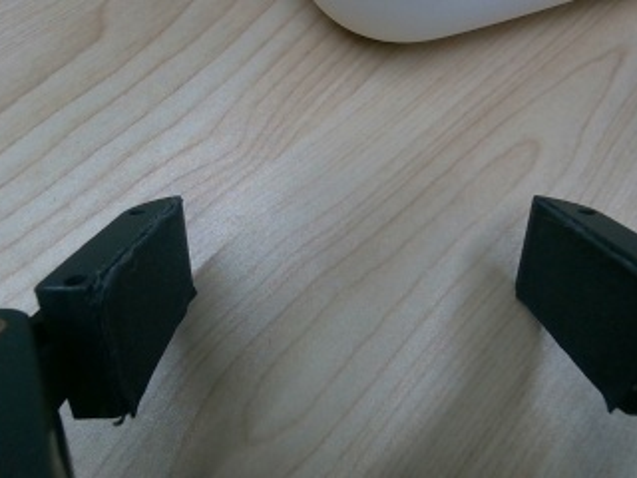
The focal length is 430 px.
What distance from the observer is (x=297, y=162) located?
0.124m

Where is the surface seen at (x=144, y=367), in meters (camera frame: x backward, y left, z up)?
(-0.075, 0.030, -0.022)

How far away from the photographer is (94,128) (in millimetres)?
128

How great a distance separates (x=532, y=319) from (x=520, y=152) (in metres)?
0.050

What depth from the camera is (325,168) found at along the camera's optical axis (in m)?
0.123

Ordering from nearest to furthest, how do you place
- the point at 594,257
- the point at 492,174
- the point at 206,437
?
the point at 594,257, the point at 206,437, the point at 492,174

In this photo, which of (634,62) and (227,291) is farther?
(634,62)

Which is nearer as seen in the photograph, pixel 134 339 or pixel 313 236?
pixel 134 339

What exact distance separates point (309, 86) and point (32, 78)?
0.086 m

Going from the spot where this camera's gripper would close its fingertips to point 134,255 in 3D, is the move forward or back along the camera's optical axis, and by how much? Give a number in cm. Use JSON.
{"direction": "back", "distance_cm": 3.6}

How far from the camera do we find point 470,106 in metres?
0.132

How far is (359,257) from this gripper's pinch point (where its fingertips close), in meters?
0.011

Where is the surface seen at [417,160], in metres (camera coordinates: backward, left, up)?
(-0.124, -0.029, 0.023)

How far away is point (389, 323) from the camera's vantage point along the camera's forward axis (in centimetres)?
10.6

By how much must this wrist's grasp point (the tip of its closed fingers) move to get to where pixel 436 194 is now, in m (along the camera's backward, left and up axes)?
(-0.012, -0.026, 0.008)

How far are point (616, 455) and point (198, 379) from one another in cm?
9.6

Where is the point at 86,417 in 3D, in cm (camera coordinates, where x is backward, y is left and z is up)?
(-6.8, 3.6, -2.8)

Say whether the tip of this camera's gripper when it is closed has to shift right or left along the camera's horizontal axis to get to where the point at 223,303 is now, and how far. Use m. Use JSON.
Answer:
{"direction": "left", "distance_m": 0.031}

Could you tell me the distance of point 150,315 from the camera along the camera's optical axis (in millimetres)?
77

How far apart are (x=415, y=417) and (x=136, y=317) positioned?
0.064m

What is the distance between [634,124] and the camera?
0.130m

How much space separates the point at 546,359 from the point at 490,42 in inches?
4.06

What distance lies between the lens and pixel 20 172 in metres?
0.122

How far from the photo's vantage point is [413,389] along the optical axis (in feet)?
0.327

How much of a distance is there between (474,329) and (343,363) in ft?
0.110

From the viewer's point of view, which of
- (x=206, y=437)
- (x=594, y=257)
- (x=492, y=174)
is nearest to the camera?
(x=594, y=257)
